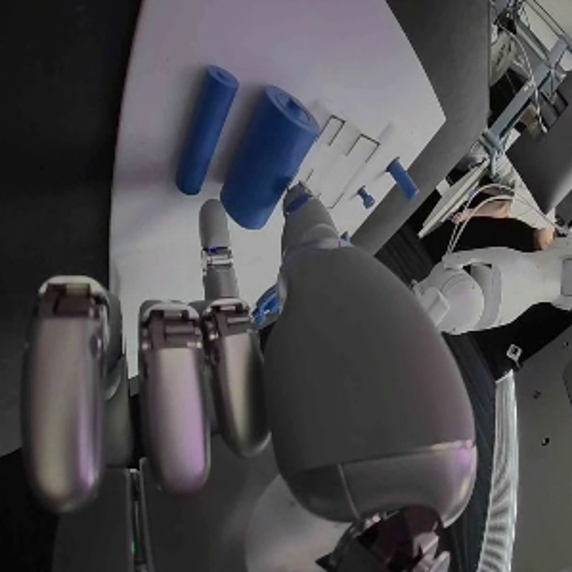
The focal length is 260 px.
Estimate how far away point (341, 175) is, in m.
0.21
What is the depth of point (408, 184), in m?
0.26
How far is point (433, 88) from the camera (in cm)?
22.2
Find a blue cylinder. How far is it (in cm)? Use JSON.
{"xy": [282, 131], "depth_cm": 11.5}
